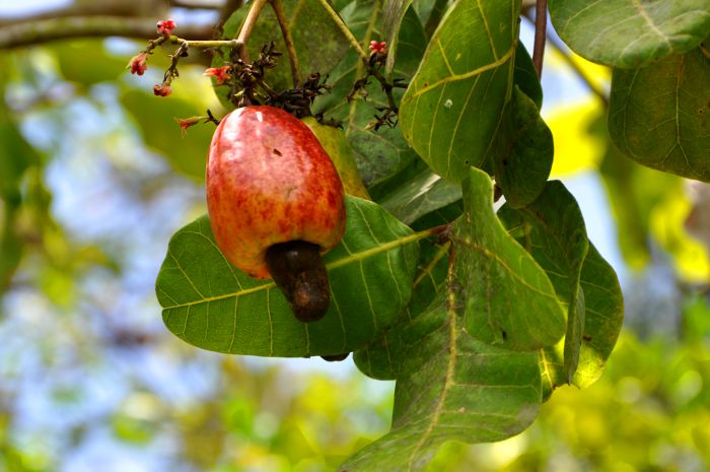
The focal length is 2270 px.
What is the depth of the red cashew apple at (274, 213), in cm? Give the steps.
Endpoints: (299, 118), (299, 320)
Physical size ≈ 7.2 cm
Apparent size = 320 - 118 = 202 px
Distance from the camera = focal length * physical size / apparent size = 2270 * 7.2 / 202 = 80.9 cm
